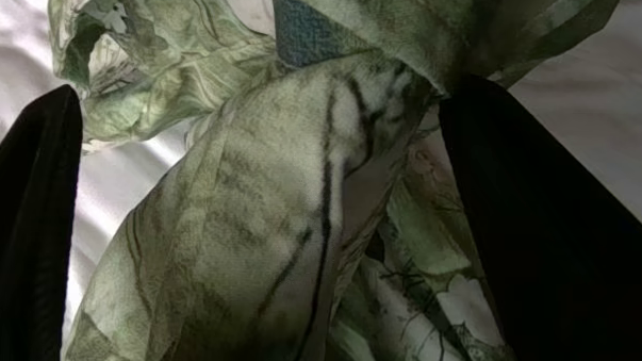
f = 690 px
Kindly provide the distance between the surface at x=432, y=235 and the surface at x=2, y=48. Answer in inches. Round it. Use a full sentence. The direct distance between the surface at x=432, y=235 and the surface at x=2, y=48 works out to 14 inches.
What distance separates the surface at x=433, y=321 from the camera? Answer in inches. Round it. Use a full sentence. Along the camera's viewing axis, the surface at x=433, y=321 is 18 inches out.
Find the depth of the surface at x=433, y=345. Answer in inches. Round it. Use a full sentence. The surface at x=433, y=345 has a depth from the camera of 17 inches.
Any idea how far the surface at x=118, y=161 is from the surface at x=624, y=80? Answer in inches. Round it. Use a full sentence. A string stretched from the surface at x=118, y=161 to the surface at x=624, y=80 would measure 15 inches.
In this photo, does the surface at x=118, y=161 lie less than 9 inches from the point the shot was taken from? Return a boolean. false
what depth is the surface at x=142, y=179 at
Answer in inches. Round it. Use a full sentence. From the viewpoint of this photo, the surface at x=142, y=179 is 17 inches away.
